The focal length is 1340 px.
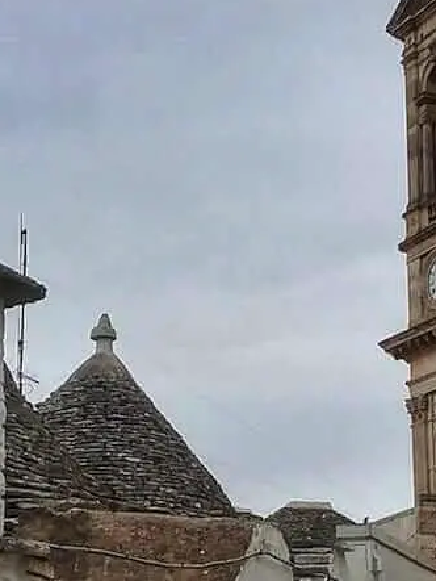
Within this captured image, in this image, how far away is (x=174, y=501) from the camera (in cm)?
1576

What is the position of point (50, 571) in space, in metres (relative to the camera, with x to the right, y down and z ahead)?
(-1.01, 1.68, 7.93)

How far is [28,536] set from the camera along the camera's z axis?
27.1ft

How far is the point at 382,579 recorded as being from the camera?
16.2m

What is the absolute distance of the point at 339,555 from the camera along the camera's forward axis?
14592 mm

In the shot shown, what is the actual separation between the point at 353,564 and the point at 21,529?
675cm

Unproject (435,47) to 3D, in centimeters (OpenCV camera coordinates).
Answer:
(641, -713, 4024)

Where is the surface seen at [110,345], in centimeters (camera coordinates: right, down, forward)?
(-149, 76, 1865)

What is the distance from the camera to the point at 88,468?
50.8 ft

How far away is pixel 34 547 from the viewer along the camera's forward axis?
767 cm

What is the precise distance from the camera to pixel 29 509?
10.3m

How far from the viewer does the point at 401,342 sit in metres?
38.4

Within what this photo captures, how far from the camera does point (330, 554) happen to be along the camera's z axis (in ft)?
46.3
